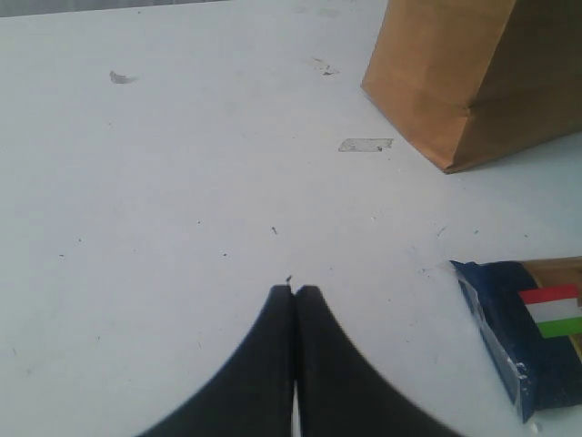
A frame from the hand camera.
How much distance separates the camera from the spot at pixel (386, 322)?
A: 49 cm B: 14 cm C: 90 cm D: 26 cm
=> D: 26 cm
How far into the scene is the spot at pixel (459, 352), counting from the camera?
A: 39 cm B: 10 cm C: 25 cm D: 16 cm
=> C: 25 cm
Out of the spot at pixel (188, 222) and the spot at pixel (214, 333), which one is the farther away?
A: the spot at pixel (188, 222) B: the spot at pixel (214, 333)
=> A: the spot at pixel (188, 222)
